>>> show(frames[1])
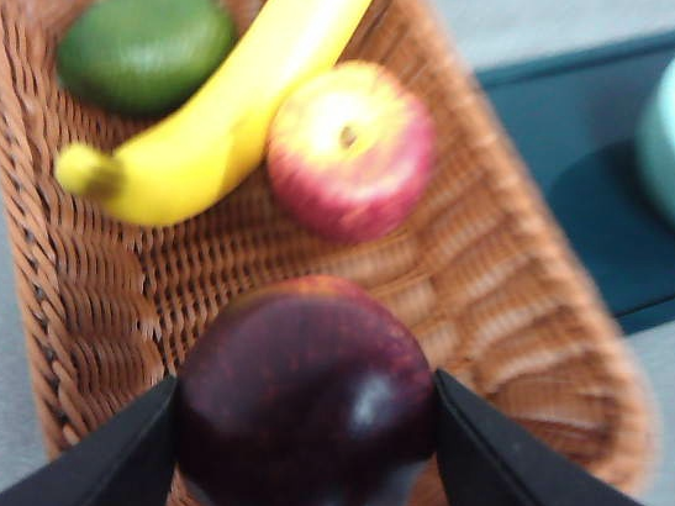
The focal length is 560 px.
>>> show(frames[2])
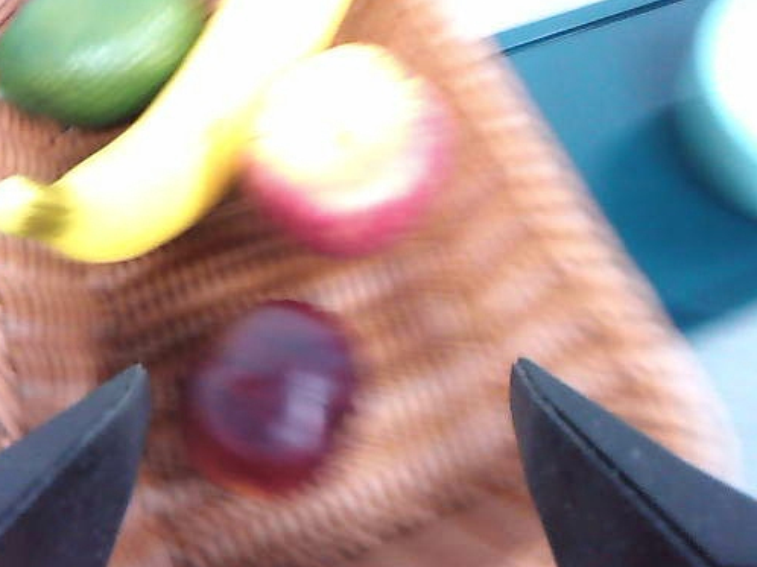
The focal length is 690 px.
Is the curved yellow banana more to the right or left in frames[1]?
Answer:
left
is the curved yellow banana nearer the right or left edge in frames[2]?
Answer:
left
